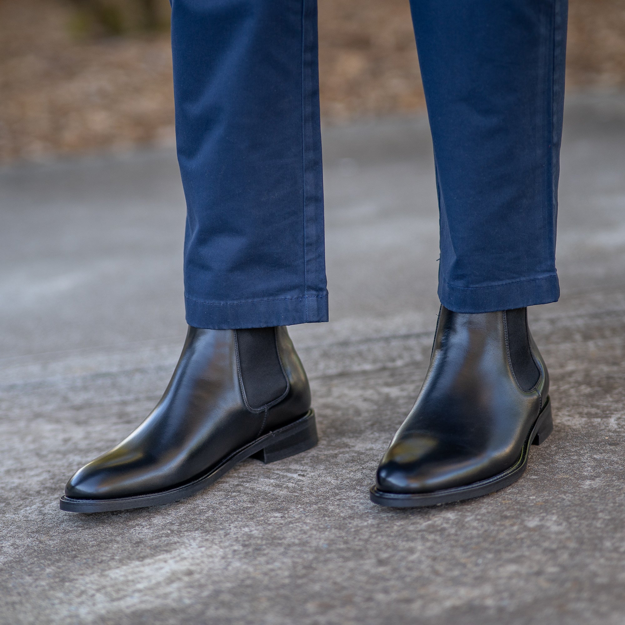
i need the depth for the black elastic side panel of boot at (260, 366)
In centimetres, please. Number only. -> 119.0
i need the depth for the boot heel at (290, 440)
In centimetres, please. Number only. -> 122.1
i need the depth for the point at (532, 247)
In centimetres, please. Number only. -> 110.7
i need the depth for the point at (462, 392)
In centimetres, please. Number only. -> 111.3
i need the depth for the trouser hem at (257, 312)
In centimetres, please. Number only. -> 115.8
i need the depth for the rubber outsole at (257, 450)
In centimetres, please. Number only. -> 119.6
